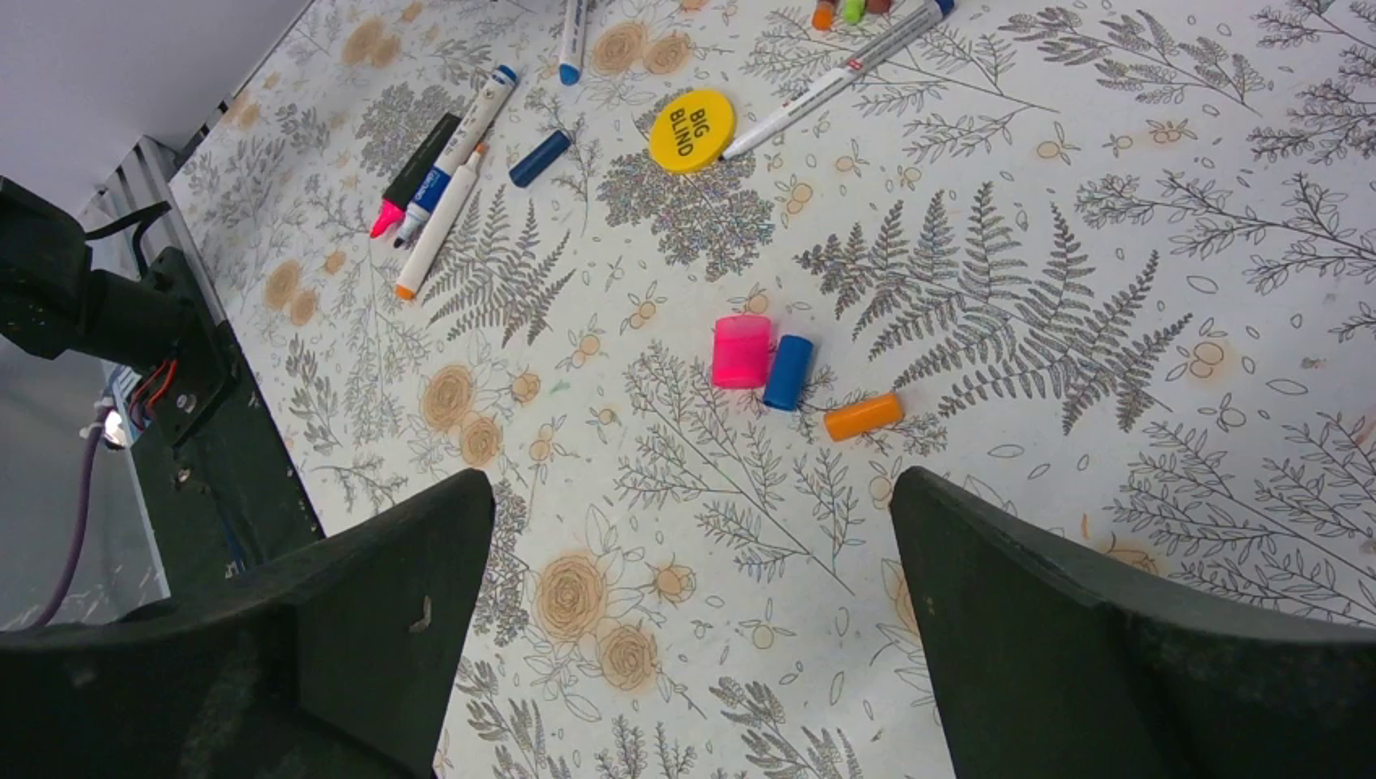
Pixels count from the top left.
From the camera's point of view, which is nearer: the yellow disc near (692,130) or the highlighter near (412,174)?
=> The yellow disc sits closer.
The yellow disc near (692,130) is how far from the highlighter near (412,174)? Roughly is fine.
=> I'd say 20 cm.
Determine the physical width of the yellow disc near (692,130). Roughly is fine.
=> About 5 cm.
